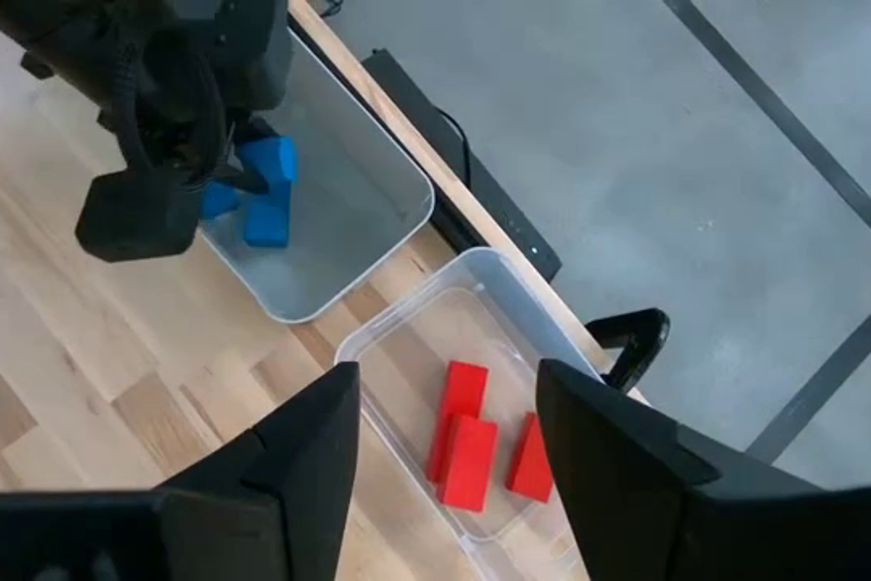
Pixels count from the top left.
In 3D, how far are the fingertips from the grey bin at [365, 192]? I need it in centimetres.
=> 33.0 cm
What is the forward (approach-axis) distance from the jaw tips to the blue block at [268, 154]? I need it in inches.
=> 12.2 in
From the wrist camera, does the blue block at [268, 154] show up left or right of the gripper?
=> Left
